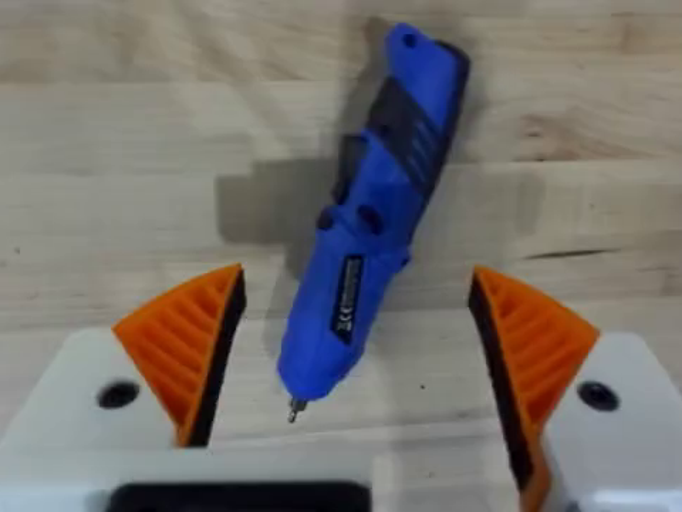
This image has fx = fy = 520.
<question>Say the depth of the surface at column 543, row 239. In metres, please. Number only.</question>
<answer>0.324</answer>
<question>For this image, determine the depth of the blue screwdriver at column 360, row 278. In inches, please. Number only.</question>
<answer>10.6</answer>
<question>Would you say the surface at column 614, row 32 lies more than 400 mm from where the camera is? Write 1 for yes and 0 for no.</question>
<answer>0</answer>
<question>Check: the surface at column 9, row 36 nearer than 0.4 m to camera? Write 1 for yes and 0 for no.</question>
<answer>1</answer>
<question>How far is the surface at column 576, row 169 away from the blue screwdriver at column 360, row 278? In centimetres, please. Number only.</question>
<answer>15.0</answer>
